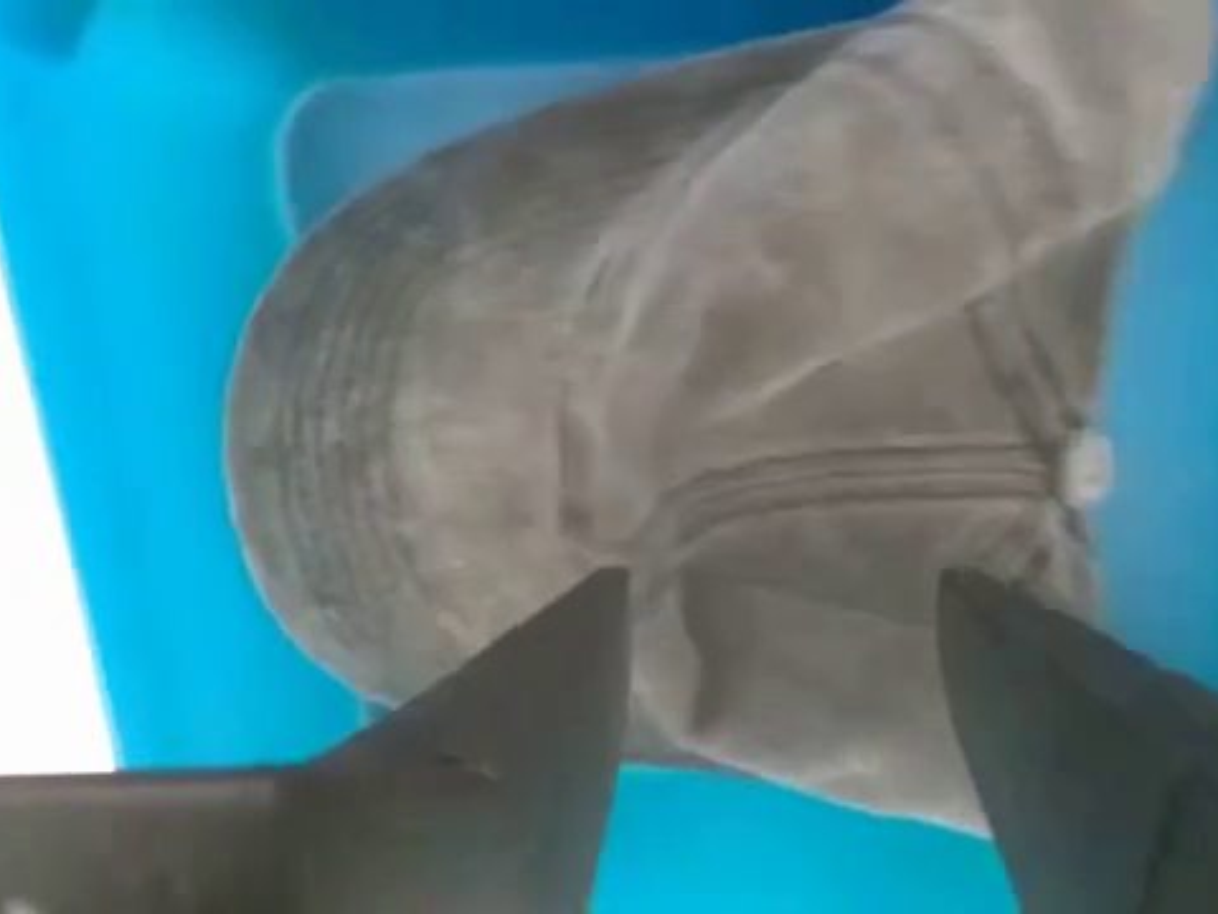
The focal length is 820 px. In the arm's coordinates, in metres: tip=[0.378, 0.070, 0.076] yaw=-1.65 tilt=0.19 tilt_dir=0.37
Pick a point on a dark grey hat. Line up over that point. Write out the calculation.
Dark grey hat: pixel (747, 435)
Spot straight below the gripper: (794, 570)
Error right in the picture ~ -0.008 m
Error up in the picture ~ 0.019 m
Picture right, in the arm's axes = (cos(yaw), sin(yaw)) = (cos(-1.65), sin(-1.65)) = (-0.079, -0.997)
Picture up, in the arm's axes = (-sin(yaw), cos(yaw)) = (0.997, -0.079)
Move = error right * picture right + error up * picture up = -0.008 * (-0.079, -0.997) + 0.019 * (0.997, -0.079) = (0.020, 0.006) m
New position = tip + move = (0.378, 0.070) + (0.020, 0.006) = (0.398, 0.076) m
Length of the move = sqrt(0.020**2 + 0.006**2) = 0.021 m
Lined up before moving (within 0.02 m)? 0.021 >= 0.02, so no
